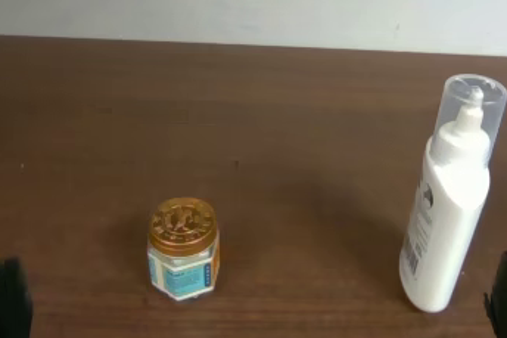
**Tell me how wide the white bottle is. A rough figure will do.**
Close to 3 cm.

